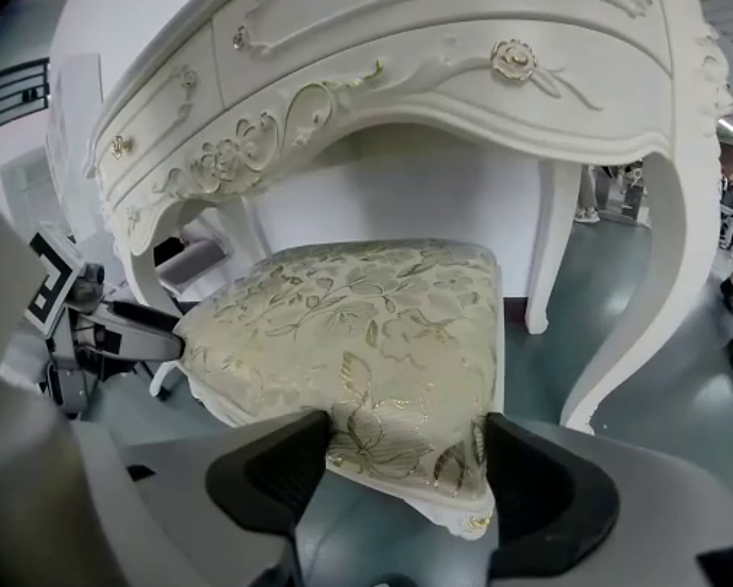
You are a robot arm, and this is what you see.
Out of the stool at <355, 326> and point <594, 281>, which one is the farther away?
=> point <594, 281>
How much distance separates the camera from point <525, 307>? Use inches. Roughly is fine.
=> ~23 in
